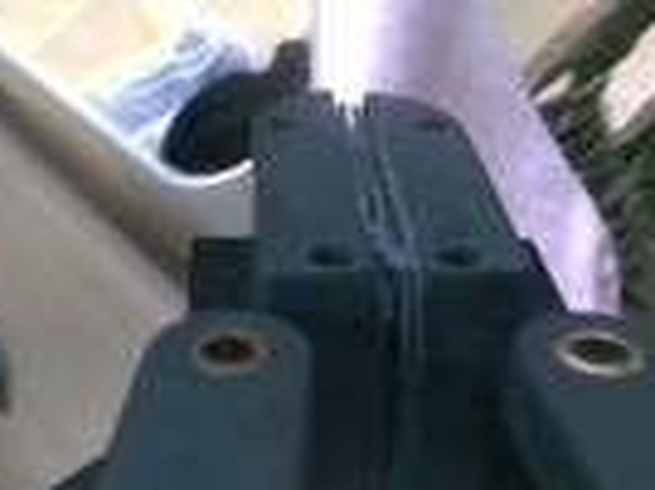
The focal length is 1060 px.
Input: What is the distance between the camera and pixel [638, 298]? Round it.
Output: Seen from the camera, pixel [638, 298] lies at a depth of 0.34m.
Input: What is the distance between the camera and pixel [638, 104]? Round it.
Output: Seen from the camera, pixel [638, 104] lies at a depth of 0.39m.
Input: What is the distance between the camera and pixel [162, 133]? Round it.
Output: Seen from the camera, pixel [162, 133] lies at a depth of 0.38m.
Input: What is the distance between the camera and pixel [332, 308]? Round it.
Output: Seen from the camera, pixel [332, 308] lies at a depth of 0.08m.
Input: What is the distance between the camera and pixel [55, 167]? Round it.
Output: Seen from the camera, pixel [55, 167] lies at a depth of 0.48m.
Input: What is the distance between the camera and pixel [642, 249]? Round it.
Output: Seen from the camera, pixel [642, 249] lies at a depth of 0.34m.
